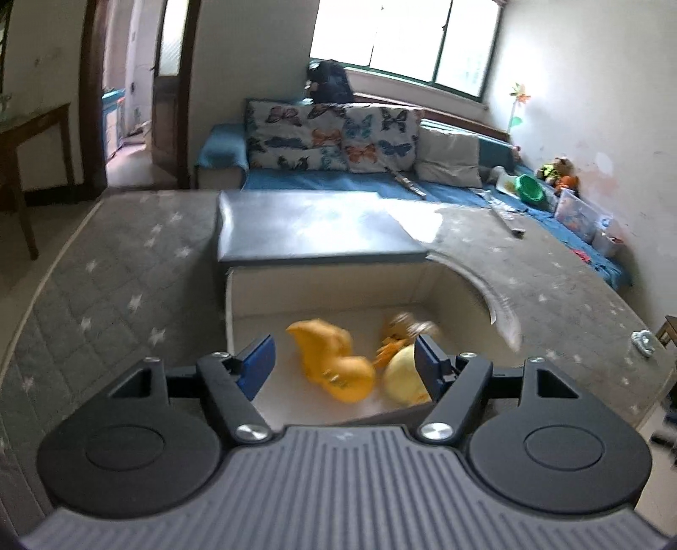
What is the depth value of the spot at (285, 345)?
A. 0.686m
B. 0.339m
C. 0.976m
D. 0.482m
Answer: B.
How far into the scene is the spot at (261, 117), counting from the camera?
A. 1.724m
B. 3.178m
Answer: A.
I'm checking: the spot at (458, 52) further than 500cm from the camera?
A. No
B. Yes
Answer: A.
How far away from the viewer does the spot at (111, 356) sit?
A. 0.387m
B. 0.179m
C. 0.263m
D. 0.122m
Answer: C.
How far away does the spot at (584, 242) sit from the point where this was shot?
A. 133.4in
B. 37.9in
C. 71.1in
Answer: C.
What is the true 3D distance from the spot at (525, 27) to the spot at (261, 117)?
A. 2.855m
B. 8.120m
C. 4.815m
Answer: A.
